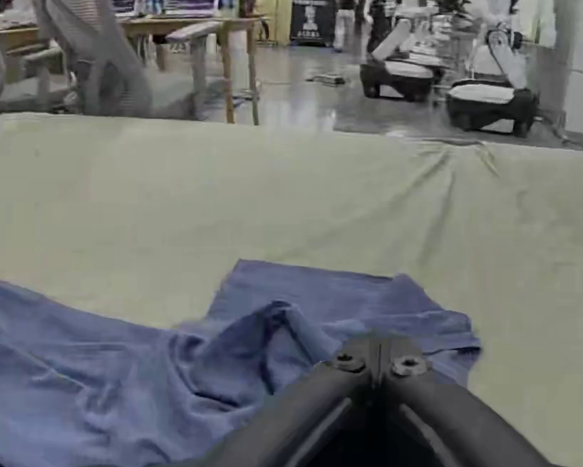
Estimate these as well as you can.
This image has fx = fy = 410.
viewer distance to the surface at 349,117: 3.10 meters
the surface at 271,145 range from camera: 0.96 meters
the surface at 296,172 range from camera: 0.82 meters
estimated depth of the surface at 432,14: 3.09 meters
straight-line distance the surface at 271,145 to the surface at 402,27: 3.13 meters
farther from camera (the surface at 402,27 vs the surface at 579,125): The surface at 402,27
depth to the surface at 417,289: 0.47 meters
